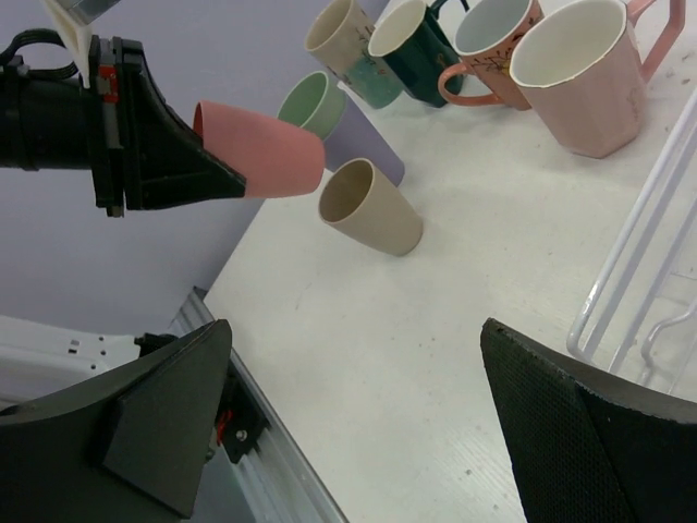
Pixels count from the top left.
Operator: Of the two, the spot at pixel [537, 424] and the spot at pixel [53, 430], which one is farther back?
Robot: spot at pixel [537, 424]
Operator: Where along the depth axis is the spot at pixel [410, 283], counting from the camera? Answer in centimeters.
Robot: 47.3
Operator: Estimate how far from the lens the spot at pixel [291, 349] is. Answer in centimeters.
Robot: 56.6
